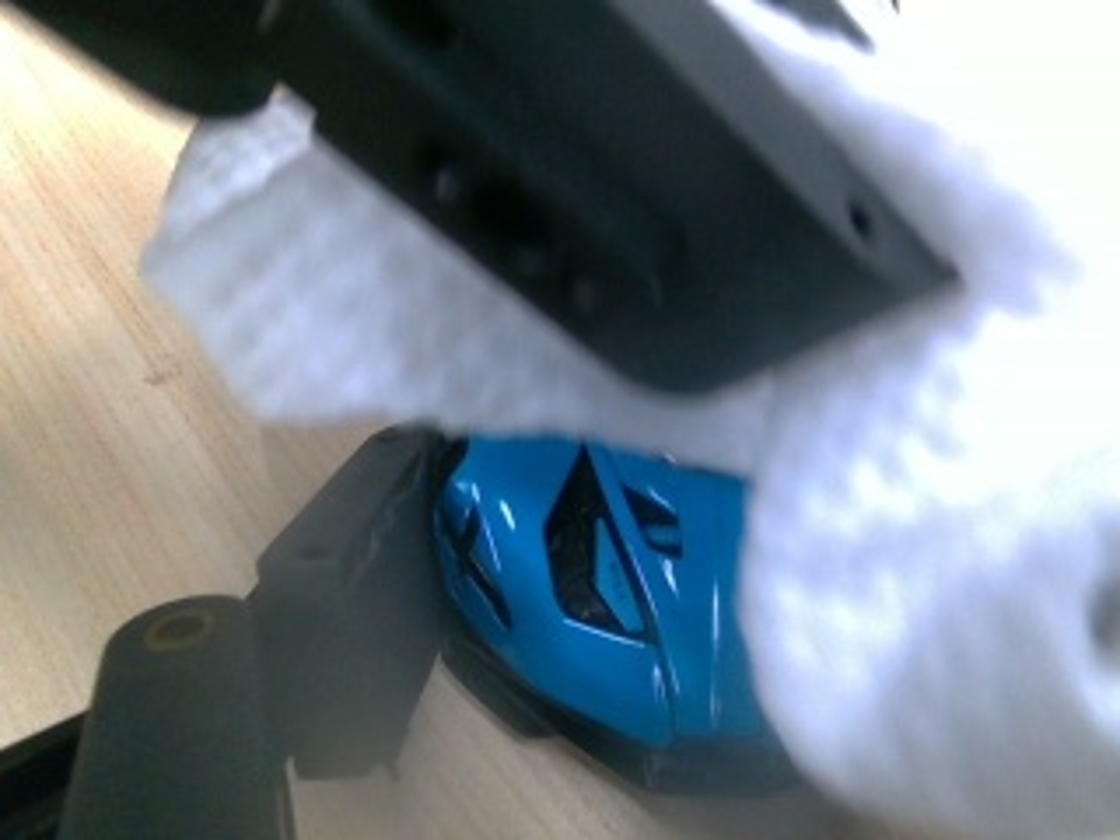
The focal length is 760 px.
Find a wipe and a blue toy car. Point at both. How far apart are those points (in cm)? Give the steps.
Wipe: at (1055, 463), depth ≈ 5.1 cm
Blue toy car: at (582, 533), depth ≈ 8.0 cm
Difference in the image plane ≈ 3.5 cm
Depth difference = 8.0 - 5.1 = 2.9 cm
Distance = √(difference in the image plane² + depth difference²) = √(3.5² + 2.9²) = 4.5 cm
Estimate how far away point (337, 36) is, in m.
0.04
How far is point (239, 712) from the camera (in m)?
0.05
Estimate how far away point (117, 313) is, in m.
0.13
